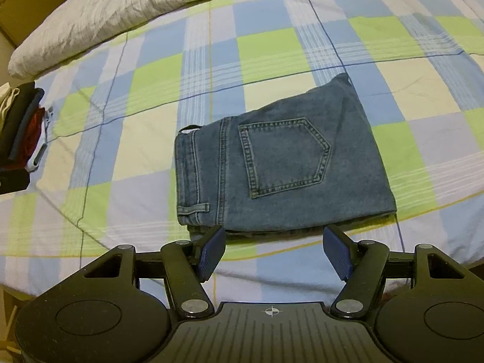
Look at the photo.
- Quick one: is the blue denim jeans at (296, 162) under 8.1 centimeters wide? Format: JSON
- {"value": false}
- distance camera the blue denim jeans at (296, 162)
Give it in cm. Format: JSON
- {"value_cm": 40.8}
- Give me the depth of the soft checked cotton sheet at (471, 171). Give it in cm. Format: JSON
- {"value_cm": 37.7}
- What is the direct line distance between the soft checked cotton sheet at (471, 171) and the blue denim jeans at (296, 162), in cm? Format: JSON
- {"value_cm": 31.6}
